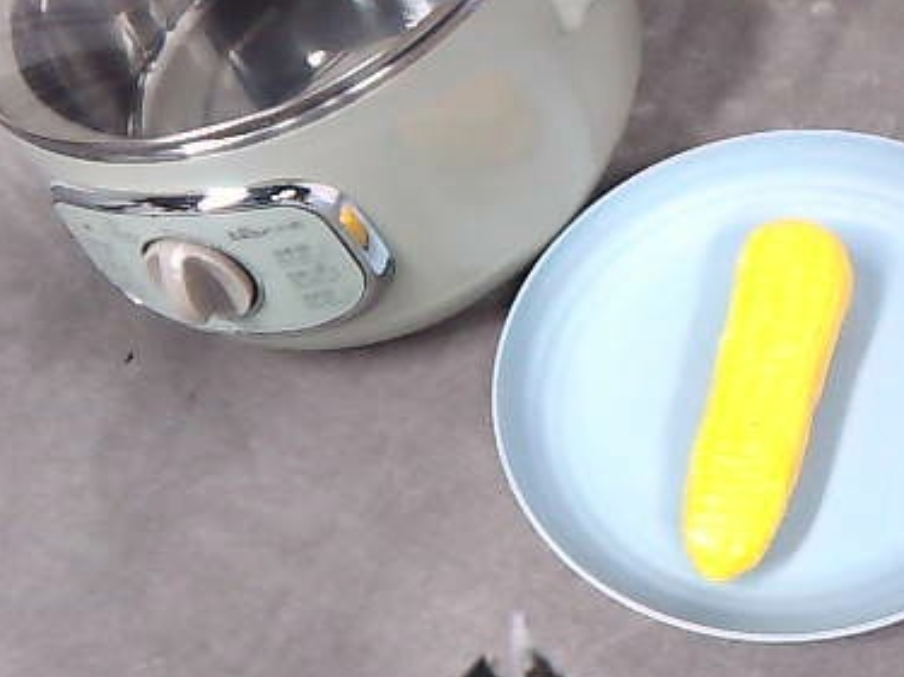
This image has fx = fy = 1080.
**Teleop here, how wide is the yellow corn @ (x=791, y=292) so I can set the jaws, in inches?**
1.4 inches

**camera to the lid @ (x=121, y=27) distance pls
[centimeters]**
45.4 centimeters

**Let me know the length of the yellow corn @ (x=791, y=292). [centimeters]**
12.7 centimeters

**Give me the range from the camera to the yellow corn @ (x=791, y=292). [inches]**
14.5 inches

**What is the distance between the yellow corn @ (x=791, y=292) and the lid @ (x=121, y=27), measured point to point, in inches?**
11.7 inches

